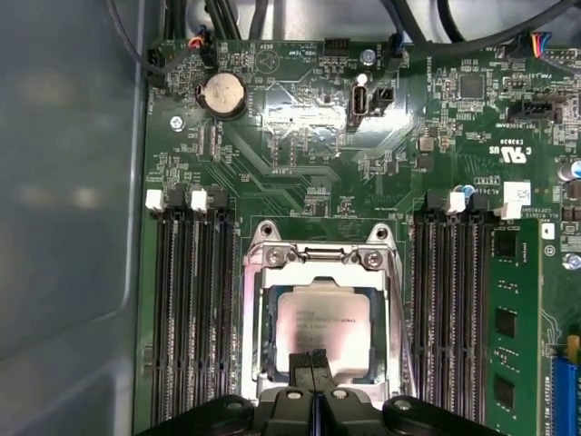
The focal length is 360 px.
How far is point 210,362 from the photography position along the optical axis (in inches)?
6.79

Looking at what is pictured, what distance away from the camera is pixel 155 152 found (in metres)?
0.180

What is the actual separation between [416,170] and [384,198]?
0.069ft

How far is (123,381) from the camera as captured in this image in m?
0.169

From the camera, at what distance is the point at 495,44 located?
0.560 feet

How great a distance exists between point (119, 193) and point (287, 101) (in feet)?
0.298

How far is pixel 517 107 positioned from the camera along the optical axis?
0.171 meters

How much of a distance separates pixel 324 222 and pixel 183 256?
70 millimetres

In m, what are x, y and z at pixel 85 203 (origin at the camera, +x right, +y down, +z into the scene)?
(-0.078, -0.007, 0.137)

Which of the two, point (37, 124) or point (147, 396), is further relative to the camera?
point (147, 396)

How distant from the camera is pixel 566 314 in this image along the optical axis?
17.2 cm

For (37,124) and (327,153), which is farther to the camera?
(327,153)

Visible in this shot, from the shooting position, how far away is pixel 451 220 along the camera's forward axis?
0.167 meters

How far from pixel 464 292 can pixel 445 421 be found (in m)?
0.088

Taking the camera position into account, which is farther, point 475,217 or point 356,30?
point 356,30

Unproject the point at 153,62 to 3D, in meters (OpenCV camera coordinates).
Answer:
(-0.066, -0.078, 0.174)

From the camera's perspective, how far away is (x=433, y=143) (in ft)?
0.576
